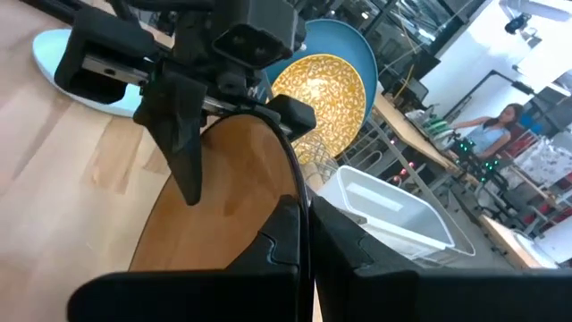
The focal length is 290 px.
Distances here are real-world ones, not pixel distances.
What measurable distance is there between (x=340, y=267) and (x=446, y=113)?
471.4 cm

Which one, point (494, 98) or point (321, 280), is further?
point (494, 98)

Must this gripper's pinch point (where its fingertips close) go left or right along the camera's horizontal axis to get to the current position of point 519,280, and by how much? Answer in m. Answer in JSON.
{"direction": "right", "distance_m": 0.018}

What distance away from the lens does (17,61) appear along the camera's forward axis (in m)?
0.353

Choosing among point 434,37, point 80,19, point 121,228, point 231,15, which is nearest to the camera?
point 80,19

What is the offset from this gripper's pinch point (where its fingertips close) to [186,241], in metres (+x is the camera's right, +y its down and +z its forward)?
(-0.068, 0.029, 0.058)

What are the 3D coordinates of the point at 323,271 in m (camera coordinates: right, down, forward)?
(0.010, 0.030, 0.077)

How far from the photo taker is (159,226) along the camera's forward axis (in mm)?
191

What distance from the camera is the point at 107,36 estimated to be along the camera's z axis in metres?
0.154

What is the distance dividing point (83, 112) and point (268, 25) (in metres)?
0.296

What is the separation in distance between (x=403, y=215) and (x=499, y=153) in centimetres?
382.8

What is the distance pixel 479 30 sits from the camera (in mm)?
4193

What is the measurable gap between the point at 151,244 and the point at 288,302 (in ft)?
0.591

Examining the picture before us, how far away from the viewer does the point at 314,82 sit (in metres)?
0.550

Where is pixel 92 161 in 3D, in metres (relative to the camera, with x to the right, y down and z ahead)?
(-0.210, 0.002, 0.312)

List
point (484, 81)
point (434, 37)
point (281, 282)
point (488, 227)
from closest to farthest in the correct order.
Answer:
point (281, 282), point (488, 227), point (484, 81), point (434, 37)

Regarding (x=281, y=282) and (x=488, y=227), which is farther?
(x=488, y=227)

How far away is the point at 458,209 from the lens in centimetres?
443.1

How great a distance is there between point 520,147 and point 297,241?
4970 millimetres

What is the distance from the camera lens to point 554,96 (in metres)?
3.774

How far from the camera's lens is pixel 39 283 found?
0.210m

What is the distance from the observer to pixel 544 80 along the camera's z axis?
3938mm

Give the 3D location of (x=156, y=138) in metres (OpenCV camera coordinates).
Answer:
(-0.090, -0.015, 0.202)

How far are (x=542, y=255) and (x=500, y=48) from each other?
3.705 m

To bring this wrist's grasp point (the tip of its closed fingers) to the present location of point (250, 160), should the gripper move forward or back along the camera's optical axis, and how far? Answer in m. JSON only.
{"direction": "forward", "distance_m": 0.033}

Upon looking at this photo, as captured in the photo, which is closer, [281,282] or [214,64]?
[281,282]

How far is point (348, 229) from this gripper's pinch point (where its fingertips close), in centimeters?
3.3
